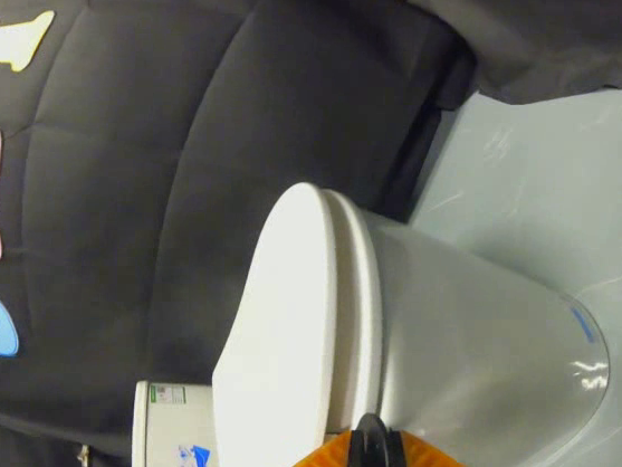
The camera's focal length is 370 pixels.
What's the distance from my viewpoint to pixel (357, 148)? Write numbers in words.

seven hundred sixty-one millimetres

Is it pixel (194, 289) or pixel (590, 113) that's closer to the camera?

pixel (590, 113)

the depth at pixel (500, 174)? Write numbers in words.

six hundred thirty-seven millimetres

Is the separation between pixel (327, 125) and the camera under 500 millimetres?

no

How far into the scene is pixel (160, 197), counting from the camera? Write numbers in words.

seven hundred nineteen millimetres

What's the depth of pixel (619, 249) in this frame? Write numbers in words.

three hundred ninety-two millimetres

